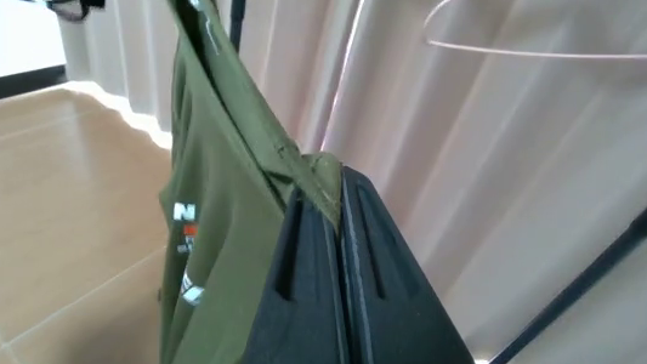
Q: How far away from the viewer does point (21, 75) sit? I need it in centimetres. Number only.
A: 169
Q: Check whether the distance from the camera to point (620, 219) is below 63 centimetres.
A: Nope
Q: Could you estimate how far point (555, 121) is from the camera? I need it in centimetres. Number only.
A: 77
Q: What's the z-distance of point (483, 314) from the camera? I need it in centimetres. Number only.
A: 111
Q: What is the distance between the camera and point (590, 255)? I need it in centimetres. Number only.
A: 86
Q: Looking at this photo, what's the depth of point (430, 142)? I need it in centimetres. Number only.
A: 92
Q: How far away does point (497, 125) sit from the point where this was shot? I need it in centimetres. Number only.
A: 83
